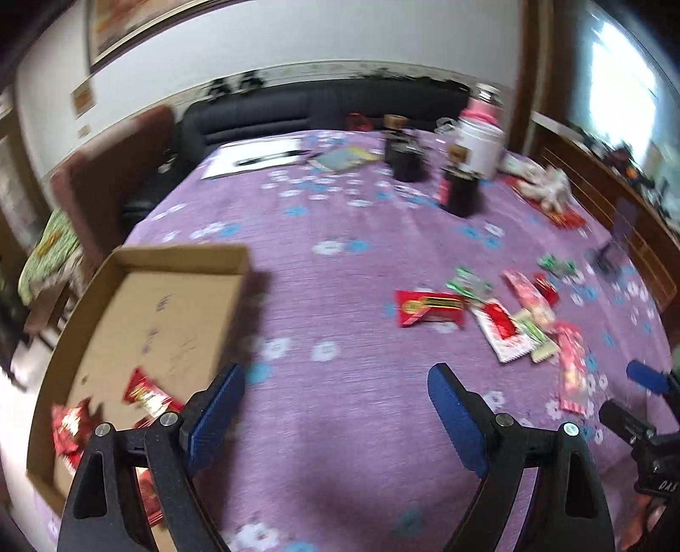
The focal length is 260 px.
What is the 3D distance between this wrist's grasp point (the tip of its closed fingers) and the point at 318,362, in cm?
6.6

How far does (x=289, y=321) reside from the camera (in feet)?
0.713

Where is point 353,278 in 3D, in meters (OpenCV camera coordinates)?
(0.016, -0.014, 0.247)

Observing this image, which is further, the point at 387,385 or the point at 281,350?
the point at 281,350

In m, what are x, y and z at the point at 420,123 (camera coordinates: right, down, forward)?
(0.469, -0.943, 1.179)

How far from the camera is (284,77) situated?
1.137 meters

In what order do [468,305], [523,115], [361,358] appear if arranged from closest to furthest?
[361,358]
[468,305]
[523,115]

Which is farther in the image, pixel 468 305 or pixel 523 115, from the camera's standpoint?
pixel 523 115

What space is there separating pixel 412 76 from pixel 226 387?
5.695ft

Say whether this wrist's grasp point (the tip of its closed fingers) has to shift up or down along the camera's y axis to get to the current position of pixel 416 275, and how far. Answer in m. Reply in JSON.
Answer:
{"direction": "up", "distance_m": 0.051}

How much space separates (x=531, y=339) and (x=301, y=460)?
0.667ft

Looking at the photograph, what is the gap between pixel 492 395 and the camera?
165 mm

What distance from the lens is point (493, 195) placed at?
1.084ft

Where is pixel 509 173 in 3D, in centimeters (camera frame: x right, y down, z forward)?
(35.7, -24.6, 40.8)

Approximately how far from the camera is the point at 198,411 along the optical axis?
73mm

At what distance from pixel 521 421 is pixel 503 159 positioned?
1.687 feet

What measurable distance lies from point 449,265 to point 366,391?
160 millimetres

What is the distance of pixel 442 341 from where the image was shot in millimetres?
200

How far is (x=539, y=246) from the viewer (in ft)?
0.913

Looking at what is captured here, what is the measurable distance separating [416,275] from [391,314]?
5.4 centimetres

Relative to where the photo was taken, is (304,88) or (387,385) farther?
(304,88)

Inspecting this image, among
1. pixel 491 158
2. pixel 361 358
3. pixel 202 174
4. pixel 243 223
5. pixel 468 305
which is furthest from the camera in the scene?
pixel 202 174

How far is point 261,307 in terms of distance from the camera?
228 mm

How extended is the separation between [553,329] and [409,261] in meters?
0.166

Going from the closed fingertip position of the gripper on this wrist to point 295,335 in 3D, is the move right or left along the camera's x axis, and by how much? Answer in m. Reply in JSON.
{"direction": "left", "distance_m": 0.033}

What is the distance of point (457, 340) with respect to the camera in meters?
0.200

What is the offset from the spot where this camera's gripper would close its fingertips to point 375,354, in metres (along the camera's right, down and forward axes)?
(0.030, 0.013, 0.065)
